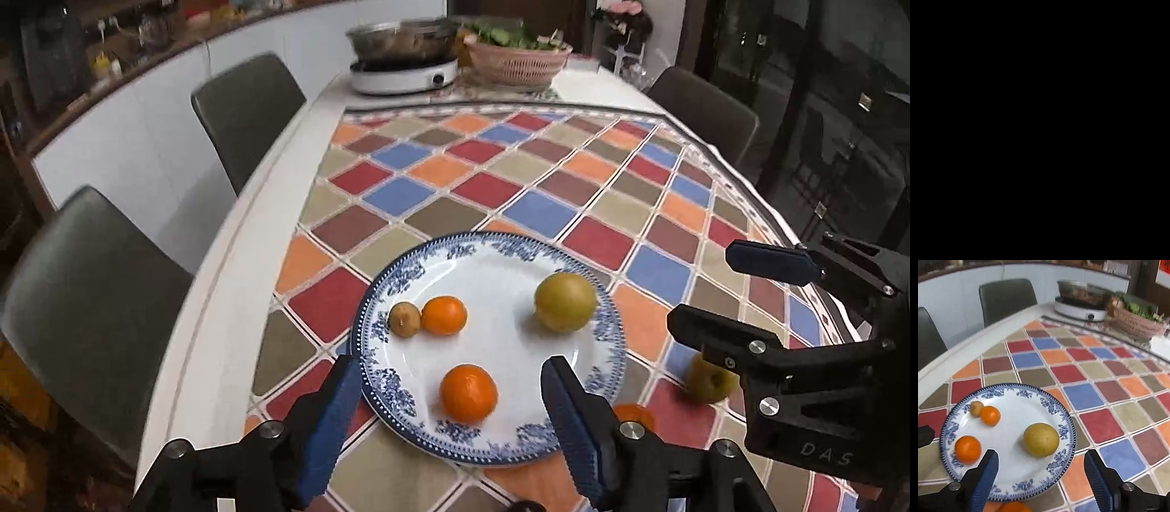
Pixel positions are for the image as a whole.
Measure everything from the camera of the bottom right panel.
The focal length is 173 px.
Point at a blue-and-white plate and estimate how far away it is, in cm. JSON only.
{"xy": [1053, 407], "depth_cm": 30.1}
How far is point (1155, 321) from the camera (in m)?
0.536
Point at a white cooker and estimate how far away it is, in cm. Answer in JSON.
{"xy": [1081, 306], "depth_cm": 60.2}
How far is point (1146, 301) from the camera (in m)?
0.908
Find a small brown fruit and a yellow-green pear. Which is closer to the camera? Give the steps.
Small brown fruit: at (976, 408), depth: about 27.3 cm
Yellow-green pear: at (1041, 439), depth: about 21.9 cm
Comparison: 21.9 < 27.3
Answer: yellow-green pear
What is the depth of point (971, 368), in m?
0.383
